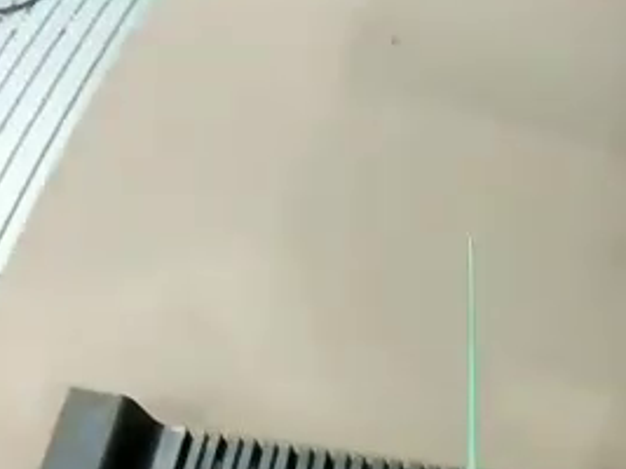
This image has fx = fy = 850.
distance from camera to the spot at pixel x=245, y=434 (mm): 377
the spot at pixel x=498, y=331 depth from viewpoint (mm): 398
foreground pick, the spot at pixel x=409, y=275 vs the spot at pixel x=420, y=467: spot at pixel x=420, y=467
